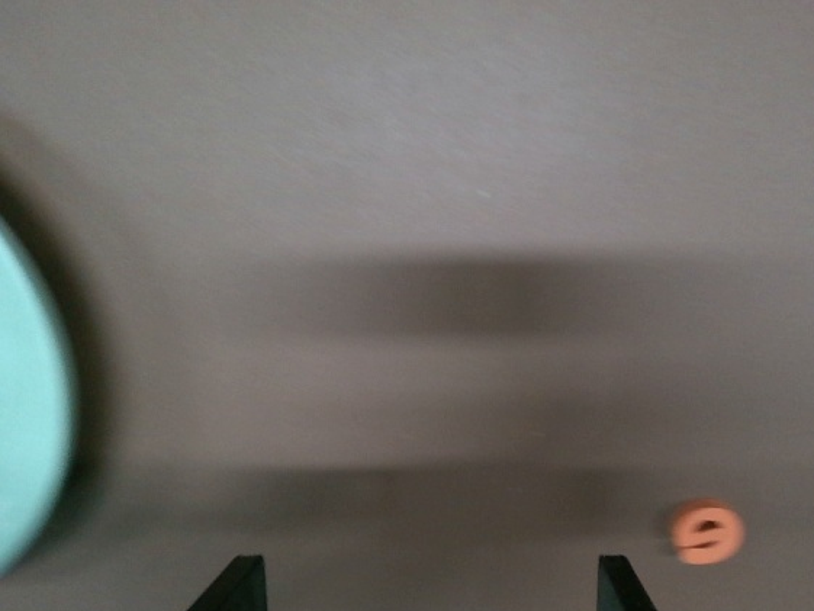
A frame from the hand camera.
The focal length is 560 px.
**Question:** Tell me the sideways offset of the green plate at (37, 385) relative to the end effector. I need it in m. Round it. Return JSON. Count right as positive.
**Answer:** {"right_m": -0.14}

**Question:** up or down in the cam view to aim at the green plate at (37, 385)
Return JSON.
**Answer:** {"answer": "up"}

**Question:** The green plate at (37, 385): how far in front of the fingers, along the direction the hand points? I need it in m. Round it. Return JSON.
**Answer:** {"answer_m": 0.04}

